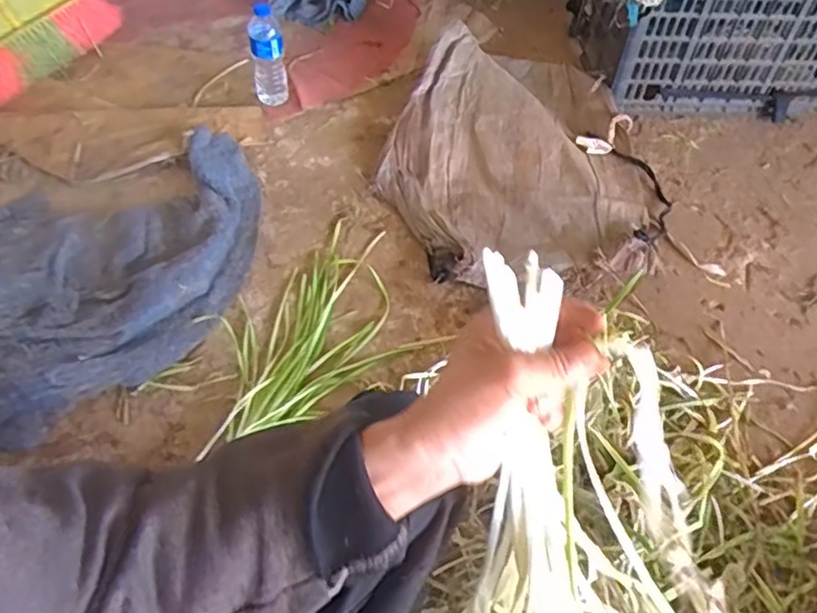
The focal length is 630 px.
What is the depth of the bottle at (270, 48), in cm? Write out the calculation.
Endpoints: (259, 1), (274, 107)
Real size ≈ 20.7 cm
Size in the image = √((274 − 259)² + (107 − 1)²) = 107 px
Depth = focal length × real size / size in the image = 630 × 20.7 / 107 = 121.9 cm
